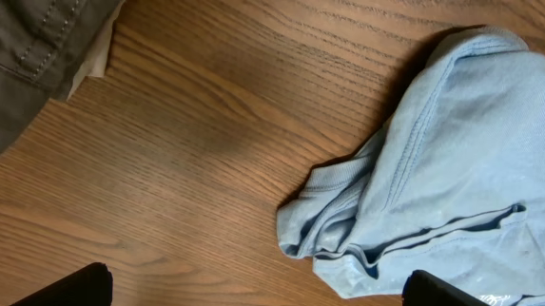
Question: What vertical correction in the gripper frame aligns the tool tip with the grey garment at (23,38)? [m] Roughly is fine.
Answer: 0.07 meters up

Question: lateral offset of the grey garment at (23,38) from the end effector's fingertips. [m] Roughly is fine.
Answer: 0.09 meters left

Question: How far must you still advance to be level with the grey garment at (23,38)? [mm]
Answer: 59 millimeters

